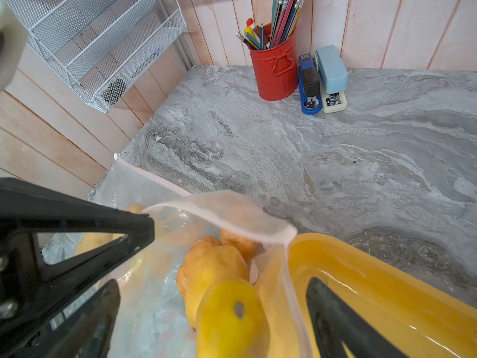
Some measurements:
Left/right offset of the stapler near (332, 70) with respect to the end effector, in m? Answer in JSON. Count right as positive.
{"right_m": 0.214}
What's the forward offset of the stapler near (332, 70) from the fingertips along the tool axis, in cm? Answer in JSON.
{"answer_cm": 34.9}
